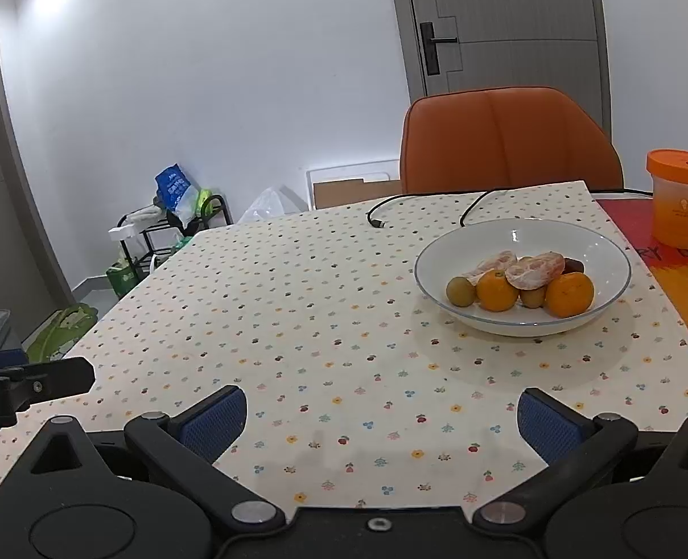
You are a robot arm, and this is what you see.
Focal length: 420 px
[request] The spot at pixel (605, 460) — depth? Give it in centimetres.
[reply] 6 cm
[request] How much distance separates the camera from the spot at pixel (364, 192)? Give it in centimetres.
[reply] 191 cm
[request] Report the point-to-point distance between the spot at pixel (394, 50) and the spot at pixel (605, 460). Give it in centimetres.
[reply] 190 cm
[request] Between the spot at pixel (519, 288) and the spot at pixel (601, 264), what's the distance? Give it in centimetres.
[reply] 11 cm
[request] whats closer to the camera the spot at pixel (394, 50) or the spot at pixel (157, 100)
[reply] The spot at pixel (394, 50)
[request] Is the spot at pixel (113, 46) more distant from the camera than 400 cm?
[reply] No
[request] Is the spot at pixel (601, 264) more distant from the camera than 60 cm?
[reply] No
